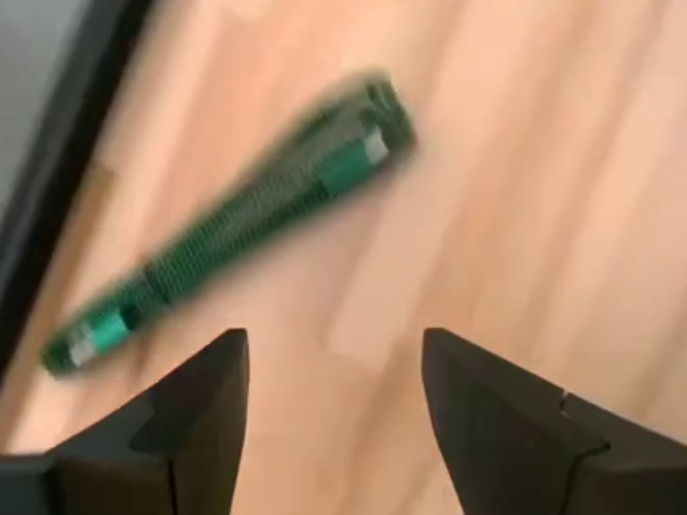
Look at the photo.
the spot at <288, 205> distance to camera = 0.176 metres
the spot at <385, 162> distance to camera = 0.175 metres
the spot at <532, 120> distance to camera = 0.168 metres
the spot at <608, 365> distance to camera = 0.150 metres
